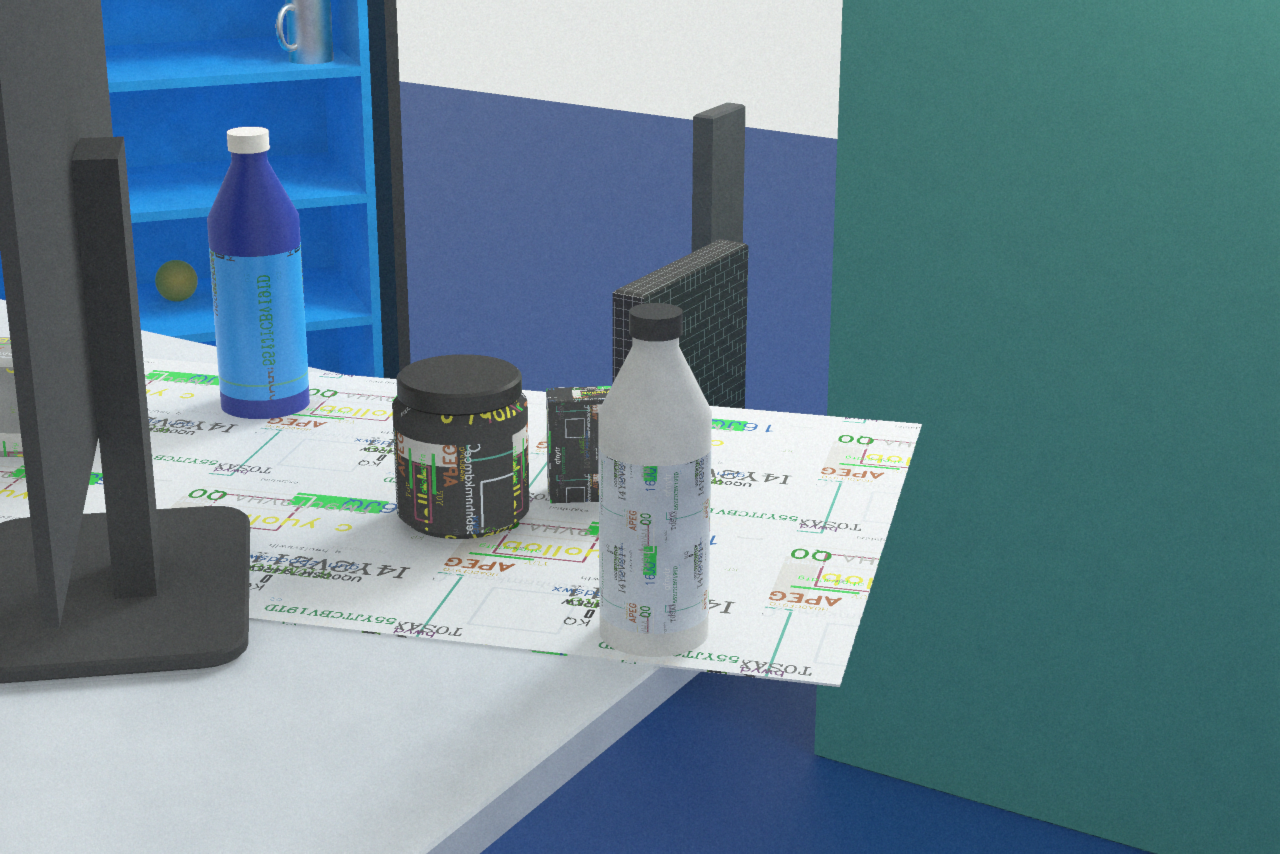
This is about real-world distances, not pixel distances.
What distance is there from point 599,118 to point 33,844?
18.240 ft

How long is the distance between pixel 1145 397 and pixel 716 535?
1165 mm

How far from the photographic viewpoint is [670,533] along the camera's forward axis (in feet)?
3.861

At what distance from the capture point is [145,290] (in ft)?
11.128

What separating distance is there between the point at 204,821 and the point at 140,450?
10.59 inches

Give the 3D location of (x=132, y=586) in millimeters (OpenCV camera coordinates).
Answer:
(-306, 96, 1250)

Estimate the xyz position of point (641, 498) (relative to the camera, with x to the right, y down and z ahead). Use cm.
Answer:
(0.1, 4.0, 116.9)

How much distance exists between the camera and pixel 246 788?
1.069 meters

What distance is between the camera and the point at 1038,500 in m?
2.508

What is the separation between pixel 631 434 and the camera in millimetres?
1157

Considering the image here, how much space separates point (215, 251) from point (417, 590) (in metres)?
0.378

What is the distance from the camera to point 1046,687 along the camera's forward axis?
8.473 ft

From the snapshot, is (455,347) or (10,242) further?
(455,347)

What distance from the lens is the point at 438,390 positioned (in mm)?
1328

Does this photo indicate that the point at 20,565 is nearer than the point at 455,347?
Yes

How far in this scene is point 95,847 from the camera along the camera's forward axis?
40.04 inches

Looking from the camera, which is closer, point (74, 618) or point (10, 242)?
point (10, 242)
